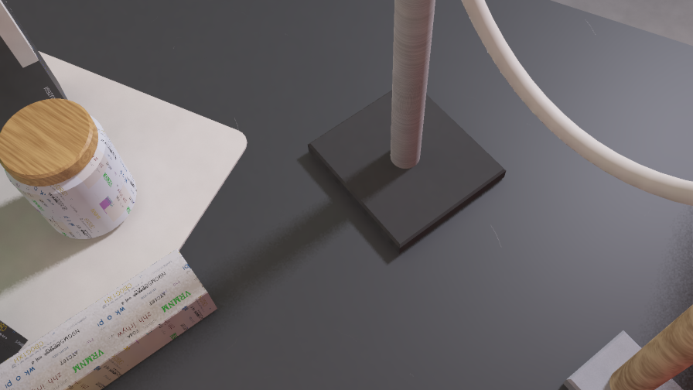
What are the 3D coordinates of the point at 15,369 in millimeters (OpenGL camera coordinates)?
(-235, -124, -482)

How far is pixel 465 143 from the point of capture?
23.09 inches

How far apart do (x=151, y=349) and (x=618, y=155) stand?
35.8 centimetres

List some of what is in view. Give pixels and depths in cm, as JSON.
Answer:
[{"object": "jar", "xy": [67, 168], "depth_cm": 48.8}]

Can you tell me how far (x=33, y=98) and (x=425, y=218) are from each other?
13.66 inches

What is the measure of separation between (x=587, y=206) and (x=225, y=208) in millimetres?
306

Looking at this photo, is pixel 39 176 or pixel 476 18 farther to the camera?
pixel 39 176

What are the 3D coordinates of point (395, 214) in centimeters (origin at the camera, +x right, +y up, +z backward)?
(4.0, -1.6, -55.6)

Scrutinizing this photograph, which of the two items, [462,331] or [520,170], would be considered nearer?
[462,331]

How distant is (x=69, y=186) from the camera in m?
0.500

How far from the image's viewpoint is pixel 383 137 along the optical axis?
23.36 inches

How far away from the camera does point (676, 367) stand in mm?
396

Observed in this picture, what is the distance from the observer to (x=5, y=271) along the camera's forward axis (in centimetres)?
55.9

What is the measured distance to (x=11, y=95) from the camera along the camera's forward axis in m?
0.565

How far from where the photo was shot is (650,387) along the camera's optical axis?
1.434ft

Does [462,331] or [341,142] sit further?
[341,142]

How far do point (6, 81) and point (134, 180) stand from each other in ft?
0.417

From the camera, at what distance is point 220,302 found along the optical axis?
21.30 inches
